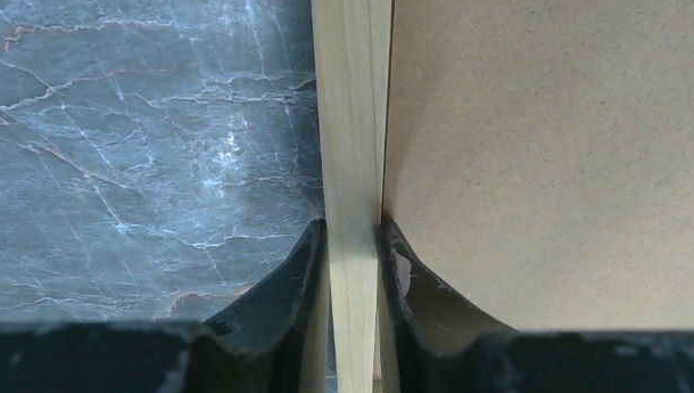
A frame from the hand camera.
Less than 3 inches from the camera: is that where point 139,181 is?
Nope.
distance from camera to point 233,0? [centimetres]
Looks like 10.7 centimetres.
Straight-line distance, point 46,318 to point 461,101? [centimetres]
Looks like 19.3 centimetres.
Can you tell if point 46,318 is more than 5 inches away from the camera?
Yep.
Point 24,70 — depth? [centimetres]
Maybe 12.1 centimetres.
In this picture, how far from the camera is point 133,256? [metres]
I'd estimate 0.177 metres.
